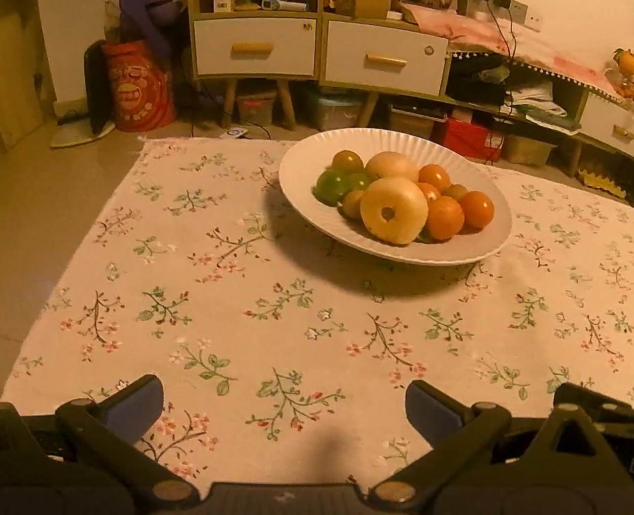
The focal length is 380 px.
distance from camera to the surface at <323, 252>:
0.307 meters
sensor-to-surface at <377, 125> distance:
1.271 meters
the fruits at <403, 196> compared to the white bowl at <296, 175>, nearer:
the fruits
3D dist the surface at <323, 252> to the fruits at <403, 196>:
0.081 meters
the table at <245, 312> range from camera:
0.253 meters
